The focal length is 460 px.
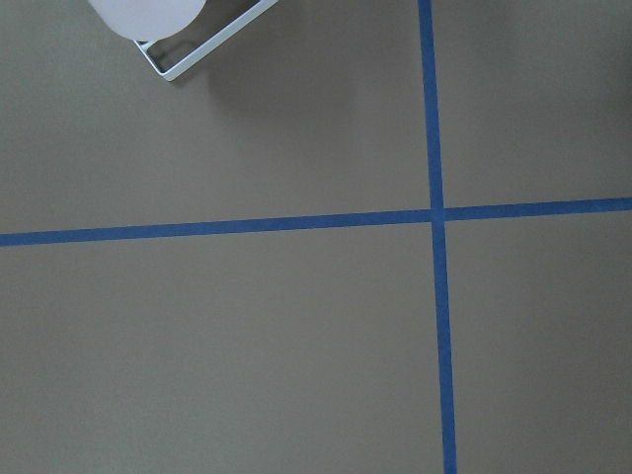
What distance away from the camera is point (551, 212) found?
0.350m

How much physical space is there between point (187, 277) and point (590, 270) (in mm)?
312

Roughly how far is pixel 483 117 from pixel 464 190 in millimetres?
58

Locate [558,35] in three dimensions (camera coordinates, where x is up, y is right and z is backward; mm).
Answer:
(156, 184, -348)

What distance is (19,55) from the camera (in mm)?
375

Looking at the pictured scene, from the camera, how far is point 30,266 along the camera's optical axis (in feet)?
1.236

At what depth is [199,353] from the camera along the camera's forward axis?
0.369 m

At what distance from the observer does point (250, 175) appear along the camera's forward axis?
1.195 ft

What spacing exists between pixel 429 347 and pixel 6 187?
14.42 inches

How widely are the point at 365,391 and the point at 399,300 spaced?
0.076 m

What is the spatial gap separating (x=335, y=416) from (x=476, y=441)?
11.1 cm

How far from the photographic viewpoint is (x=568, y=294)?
0.350 metres

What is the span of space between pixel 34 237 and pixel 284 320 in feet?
0.713

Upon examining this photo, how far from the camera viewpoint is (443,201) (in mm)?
355

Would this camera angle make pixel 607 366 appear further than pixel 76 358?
No

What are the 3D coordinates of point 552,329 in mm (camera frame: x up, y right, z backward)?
(-69, 180, -351)

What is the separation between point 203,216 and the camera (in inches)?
14.45

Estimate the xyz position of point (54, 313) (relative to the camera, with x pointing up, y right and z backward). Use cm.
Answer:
(-6.1, -21.4, -37.6)

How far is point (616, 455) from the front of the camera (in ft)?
1.143
